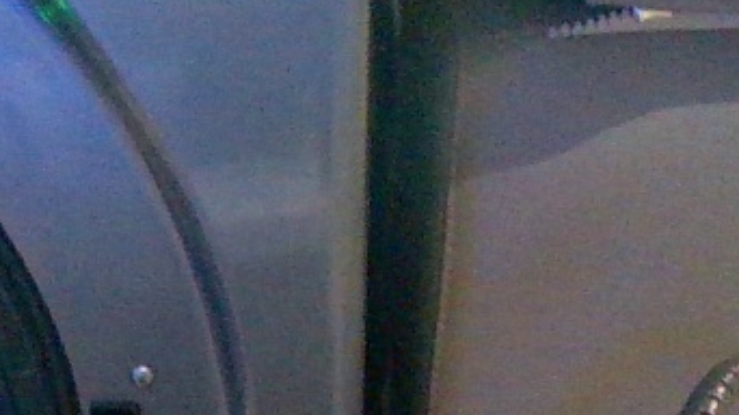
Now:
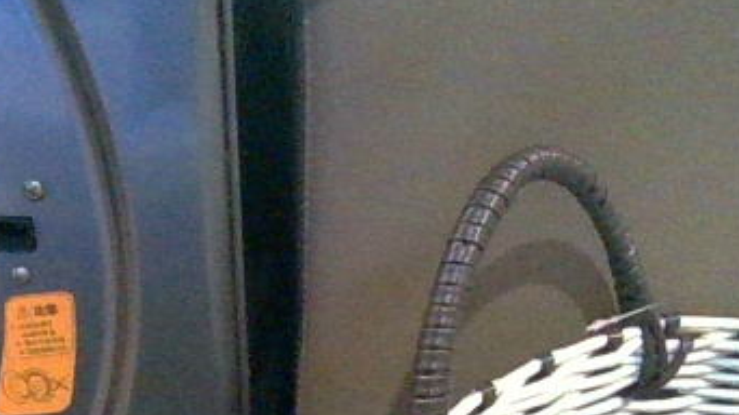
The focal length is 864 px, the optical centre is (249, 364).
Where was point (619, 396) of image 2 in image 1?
out of view
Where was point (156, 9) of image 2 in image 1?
[292, 200]
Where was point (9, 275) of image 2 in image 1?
out of view
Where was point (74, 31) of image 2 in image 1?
[197, 220]
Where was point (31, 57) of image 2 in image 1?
[146, 245]
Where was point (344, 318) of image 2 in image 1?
out of view
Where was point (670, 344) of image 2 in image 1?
out of view
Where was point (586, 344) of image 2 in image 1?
out of view
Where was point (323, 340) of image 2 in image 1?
out of view
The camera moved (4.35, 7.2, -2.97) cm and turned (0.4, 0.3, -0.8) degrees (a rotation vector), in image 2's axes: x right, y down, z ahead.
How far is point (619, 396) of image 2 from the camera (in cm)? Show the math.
Match in image 1: out of view, so can't triangulate
Depth by eye ≈ 33.8 cm
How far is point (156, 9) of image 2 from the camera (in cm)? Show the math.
Match in image 1: (292, 200)
Lens distortion: small
Corrected for the turn = (292, 200) rotated by (-0.4, -0.3, 0.8) degrees = (290, 207)
Shift in y = 207 − 9 = 198 px
Pixels from centre = 207 − 364 = -157 px
Depth = (focal length × move down − pixels from centre × move ahead) / shift = (864 × 7.2 − (-157) × (-2.97)) / 198 = (6220.8 − 466.29) / 198 = 5754.51 / 198 = 29.1 cm
